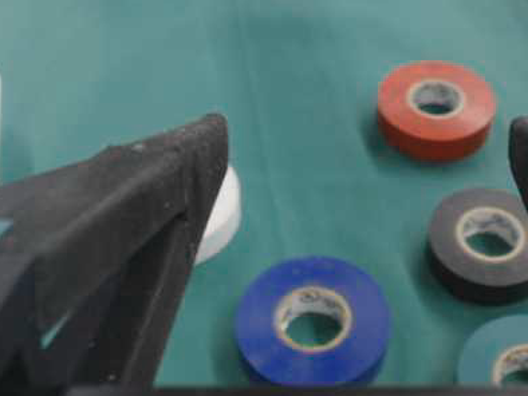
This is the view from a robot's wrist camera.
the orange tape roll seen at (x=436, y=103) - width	2.9 in
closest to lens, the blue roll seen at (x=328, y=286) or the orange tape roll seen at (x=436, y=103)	the blue roll
